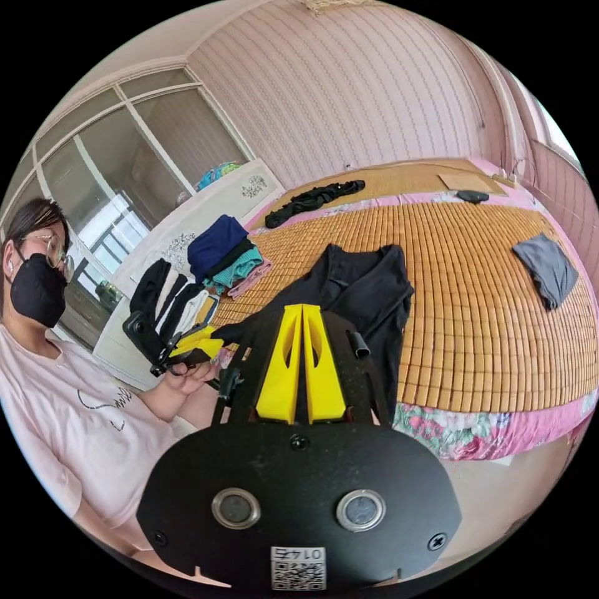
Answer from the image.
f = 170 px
Which is nearer to us in this shot, the surface at [350, 251] or the surface at [442, 298]?
Looks like the surface at [442, 298].
How much farther off is the surface at [430, 185] than the surface at [440, 355]?
I'd say 35.8 cm.
Tell me if the surface at [428, 360] is beyond 40 cm from the camera. (yes/no)
no
The surface at [415, 275] — depth?
Close to 40.1 cm.
